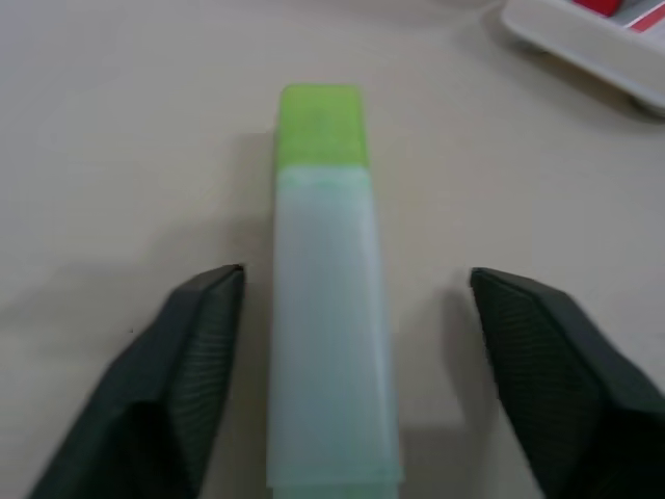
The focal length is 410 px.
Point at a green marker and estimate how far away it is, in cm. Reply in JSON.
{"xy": [329, 313], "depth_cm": 8.2}
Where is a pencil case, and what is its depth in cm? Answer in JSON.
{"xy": [582, 47], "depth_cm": 14.6}
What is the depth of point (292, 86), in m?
0.112
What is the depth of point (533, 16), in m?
0.153
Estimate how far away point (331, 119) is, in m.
0.106
